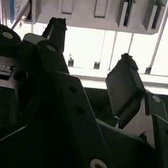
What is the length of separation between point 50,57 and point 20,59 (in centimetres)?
1.3

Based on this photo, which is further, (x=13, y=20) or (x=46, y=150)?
(x=13, y=20)

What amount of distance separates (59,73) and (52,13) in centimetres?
23.8

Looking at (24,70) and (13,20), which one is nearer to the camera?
(24,70)

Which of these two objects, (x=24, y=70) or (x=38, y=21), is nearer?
(x=24, y=70)

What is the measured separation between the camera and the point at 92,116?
8.2 centimetres

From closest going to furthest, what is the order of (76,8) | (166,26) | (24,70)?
(24,70)
(76,8)
(166,26)

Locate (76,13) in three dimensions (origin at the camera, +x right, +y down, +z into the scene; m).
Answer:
(-0.009, -0.092, 0.314)

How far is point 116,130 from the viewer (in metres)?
0.093

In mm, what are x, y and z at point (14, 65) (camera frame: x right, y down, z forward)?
(-30, -8, 105)

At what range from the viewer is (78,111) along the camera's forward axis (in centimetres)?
8.3

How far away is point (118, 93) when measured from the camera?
0.141 meters

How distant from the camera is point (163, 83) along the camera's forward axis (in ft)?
1.284

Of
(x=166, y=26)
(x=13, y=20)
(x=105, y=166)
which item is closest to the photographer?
(x=105, y=166)

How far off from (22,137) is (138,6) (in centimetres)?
27.7

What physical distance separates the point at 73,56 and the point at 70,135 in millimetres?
299

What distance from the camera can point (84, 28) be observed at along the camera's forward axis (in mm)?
327

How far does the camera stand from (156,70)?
0.378 meters

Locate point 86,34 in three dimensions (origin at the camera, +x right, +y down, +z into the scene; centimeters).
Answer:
(0.3, -7.0, 34.2)

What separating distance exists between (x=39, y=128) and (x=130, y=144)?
0.034 metres

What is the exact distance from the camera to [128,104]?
0.129m

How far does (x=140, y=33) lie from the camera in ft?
1.096

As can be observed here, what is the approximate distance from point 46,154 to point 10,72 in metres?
0.048
